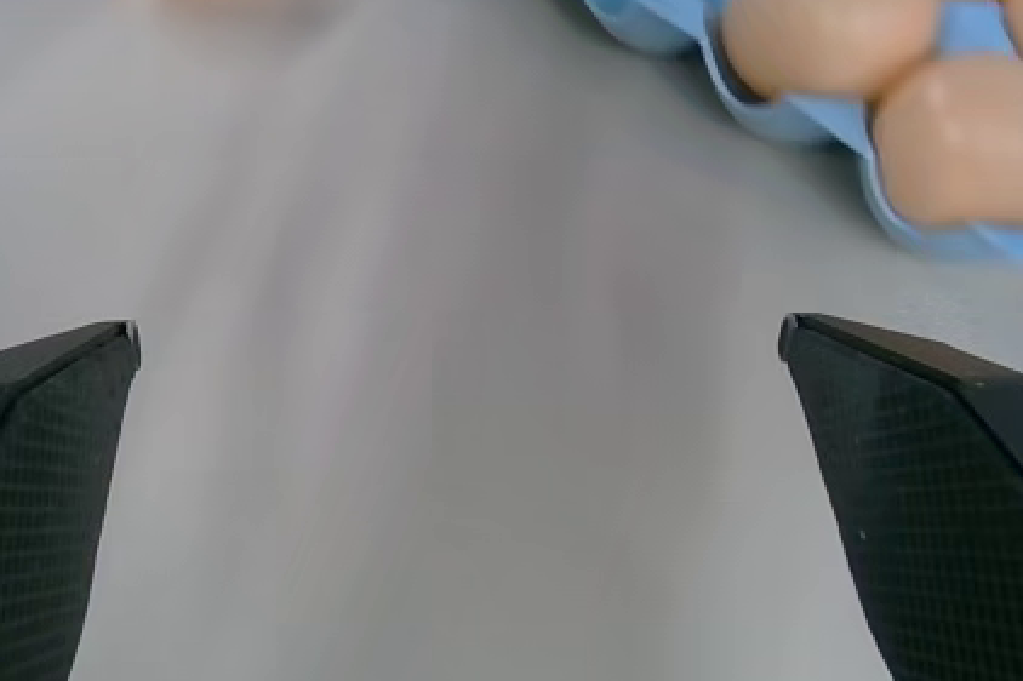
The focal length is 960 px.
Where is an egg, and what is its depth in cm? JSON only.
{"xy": [832, 13], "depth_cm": 20.5}
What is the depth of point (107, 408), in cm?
9.3
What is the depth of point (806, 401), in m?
0.097
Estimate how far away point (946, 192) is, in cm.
19.2
